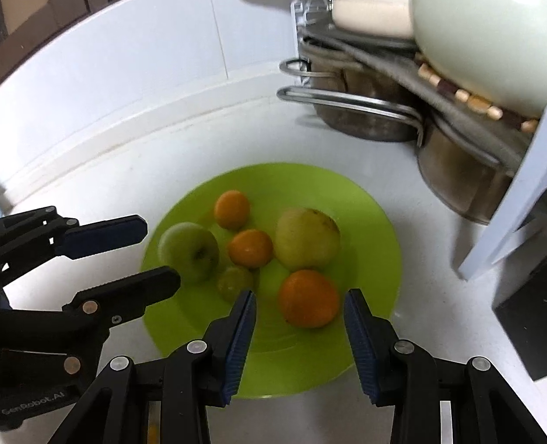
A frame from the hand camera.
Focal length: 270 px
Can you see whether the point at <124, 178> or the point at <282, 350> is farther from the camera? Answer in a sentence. Depth comparison of the point at <124, 178> and the point at <282, 350>: the farther is the point at <124, 178>.
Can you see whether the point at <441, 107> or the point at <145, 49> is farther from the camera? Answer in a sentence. Depth comparison of the point at <441, 107> and the point at <145, 49>: the farther is the point at <145, 49>.
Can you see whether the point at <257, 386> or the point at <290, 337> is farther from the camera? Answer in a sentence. Depth comparison of the point at <257, 386> and the point at <290, 337>: the farther is the point at <290, 337>.
